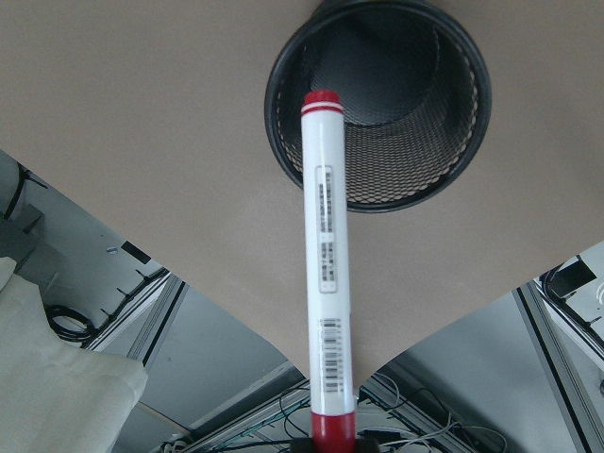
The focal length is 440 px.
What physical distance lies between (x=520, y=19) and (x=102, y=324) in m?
1.644

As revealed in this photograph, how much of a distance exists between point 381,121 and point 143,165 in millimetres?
176

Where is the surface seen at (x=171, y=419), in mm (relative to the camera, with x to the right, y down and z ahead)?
(-635, 928, 2124)

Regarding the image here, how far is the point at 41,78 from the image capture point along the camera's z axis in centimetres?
29.6

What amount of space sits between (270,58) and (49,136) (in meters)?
0.176

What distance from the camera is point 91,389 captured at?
0.839 m

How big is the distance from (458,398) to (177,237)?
174.0 cm

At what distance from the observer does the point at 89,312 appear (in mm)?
1554

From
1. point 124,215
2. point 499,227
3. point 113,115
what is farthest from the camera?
point 124,215

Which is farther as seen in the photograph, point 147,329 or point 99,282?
point 99,282

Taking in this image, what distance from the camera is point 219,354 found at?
1800 millimetres

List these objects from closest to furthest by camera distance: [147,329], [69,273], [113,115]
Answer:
[113,115]
[147,329]
[69,273]

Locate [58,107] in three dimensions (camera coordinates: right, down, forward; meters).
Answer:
(-0.171, -0.085, 0.307)

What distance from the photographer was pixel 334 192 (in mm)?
138

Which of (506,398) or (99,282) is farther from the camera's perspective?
(506,398)

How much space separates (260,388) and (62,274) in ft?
3.093

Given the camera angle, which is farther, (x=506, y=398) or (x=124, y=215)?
(x=506, y=398)

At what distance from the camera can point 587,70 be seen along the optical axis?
0.259 metres

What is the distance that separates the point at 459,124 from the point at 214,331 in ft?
5.366

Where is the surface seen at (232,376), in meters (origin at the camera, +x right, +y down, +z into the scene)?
(-0.298, 0.634, 1.879)

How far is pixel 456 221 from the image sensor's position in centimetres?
32.8

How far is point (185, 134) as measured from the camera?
1.016 ft

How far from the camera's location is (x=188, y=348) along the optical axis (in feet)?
5.888
